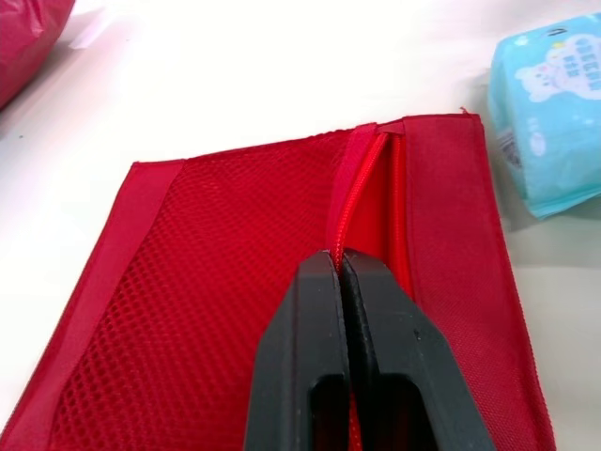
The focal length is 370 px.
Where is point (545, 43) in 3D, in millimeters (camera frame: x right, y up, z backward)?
(93, 72, -140)

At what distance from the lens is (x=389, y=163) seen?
0.445ft

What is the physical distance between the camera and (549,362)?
3.95 inches

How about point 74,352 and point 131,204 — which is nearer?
point 74,352

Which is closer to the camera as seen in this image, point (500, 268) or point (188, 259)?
point (500, 268)

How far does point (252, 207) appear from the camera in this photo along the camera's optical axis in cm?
15.5

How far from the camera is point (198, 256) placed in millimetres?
146

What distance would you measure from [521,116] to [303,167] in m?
0.084

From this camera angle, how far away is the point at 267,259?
0.136m

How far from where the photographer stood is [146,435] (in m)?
0.110

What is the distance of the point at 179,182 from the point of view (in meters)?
0.177

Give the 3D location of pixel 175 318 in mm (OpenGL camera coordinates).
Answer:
(-46, -32, -131)

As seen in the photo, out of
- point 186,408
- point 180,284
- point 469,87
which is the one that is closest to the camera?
point 186,408

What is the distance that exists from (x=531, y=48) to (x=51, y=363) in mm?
221

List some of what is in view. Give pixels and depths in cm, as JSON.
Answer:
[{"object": "zipper", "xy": [356, 197], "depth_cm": 12.0}]

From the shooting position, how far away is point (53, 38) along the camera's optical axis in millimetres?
306

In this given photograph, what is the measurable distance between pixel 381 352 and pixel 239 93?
207mm

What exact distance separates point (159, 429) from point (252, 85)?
0.636 ft
